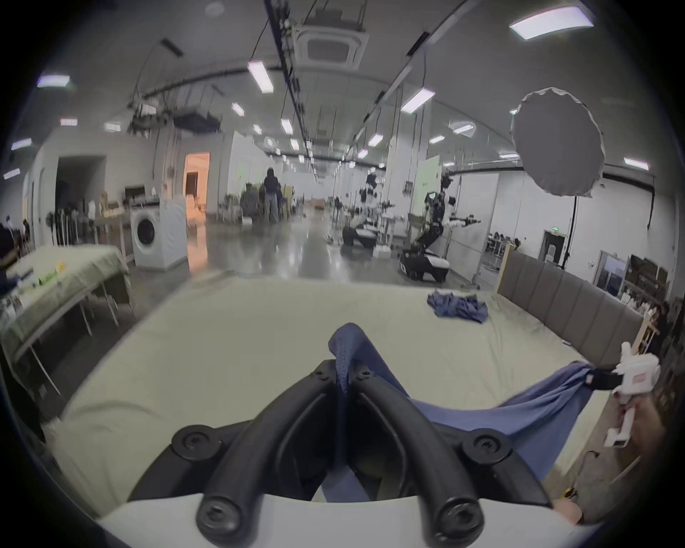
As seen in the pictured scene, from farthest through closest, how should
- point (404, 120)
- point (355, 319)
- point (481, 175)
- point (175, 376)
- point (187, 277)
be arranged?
point (404, 120) > point (481, 175) > point (187, 277) > point (355, 319) > point (175, 376)

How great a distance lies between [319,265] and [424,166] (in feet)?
10.906

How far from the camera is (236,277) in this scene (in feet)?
3.064

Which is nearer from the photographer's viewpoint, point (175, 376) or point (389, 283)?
point (175, 376)

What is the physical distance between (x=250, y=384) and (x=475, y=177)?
3823mm

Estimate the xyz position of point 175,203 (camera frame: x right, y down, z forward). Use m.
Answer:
(-2.050, -0.883, 1.835)

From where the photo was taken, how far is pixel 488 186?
2362 millimetres

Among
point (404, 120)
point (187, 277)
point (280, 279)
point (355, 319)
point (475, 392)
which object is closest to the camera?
point (475, 392)

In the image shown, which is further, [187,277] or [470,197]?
[470,197]

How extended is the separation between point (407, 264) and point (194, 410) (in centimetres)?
282.8

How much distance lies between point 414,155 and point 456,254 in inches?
159.95

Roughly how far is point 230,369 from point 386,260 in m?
3.350

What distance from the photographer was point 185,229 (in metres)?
2.170

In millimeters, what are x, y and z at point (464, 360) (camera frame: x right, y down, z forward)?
(405, 285, 558)

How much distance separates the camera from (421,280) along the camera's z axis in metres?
2.758

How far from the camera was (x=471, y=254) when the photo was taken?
2860 mm

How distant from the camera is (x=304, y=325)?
66.5cm

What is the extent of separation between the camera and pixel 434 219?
269.0cm

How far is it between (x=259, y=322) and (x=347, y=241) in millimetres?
3715

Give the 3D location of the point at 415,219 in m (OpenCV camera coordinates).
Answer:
(1.446, -1.113, 3.786)

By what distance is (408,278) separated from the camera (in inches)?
111.18

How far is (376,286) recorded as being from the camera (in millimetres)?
1084

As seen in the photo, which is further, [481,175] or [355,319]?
[481,175]
